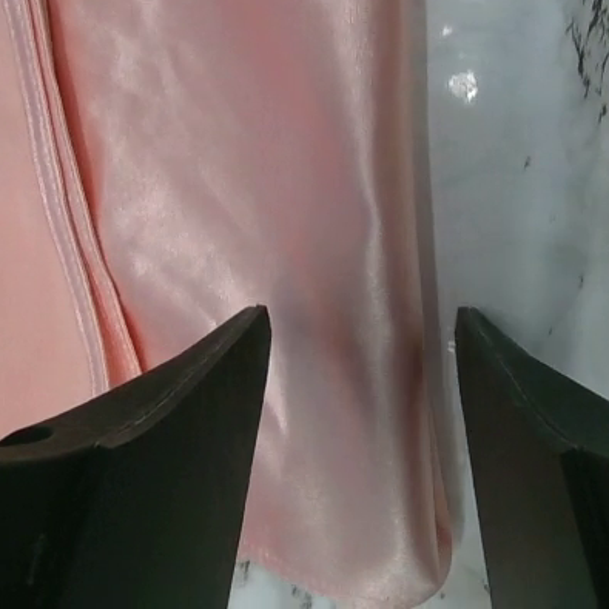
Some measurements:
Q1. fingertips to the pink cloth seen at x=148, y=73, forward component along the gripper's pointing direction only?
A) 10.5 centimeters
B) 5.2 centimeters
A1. B

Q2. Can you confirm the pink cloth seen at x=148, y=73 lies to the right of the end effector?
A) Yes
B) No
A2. B

